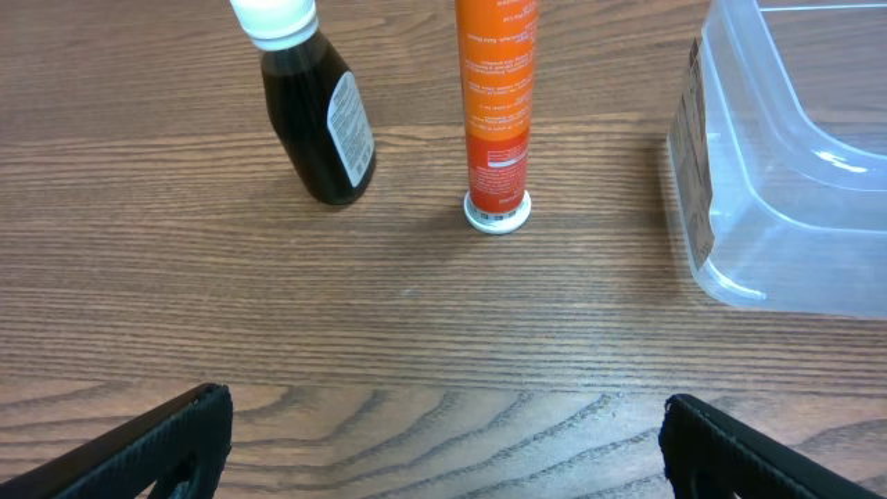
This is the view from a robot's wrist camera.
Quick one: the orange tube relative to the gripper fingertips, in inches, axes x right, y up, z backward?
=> (0.7, 4.1, -1.7)
